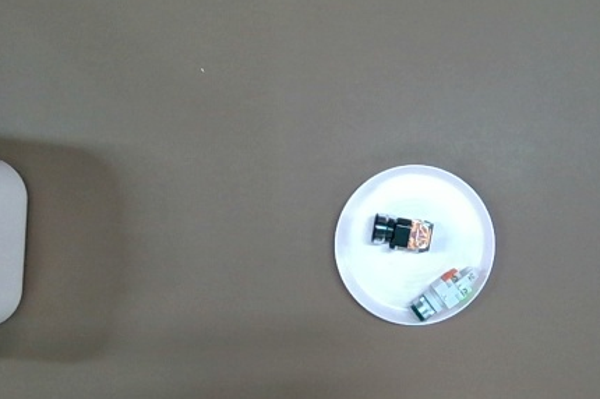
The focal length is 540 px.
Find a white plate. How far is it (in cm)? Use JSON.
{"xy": [395, 289], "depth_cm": 63.7}
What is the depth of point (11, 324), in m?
0.638
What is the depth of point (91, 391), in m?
0.644
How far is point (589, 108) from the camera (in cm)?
63.0
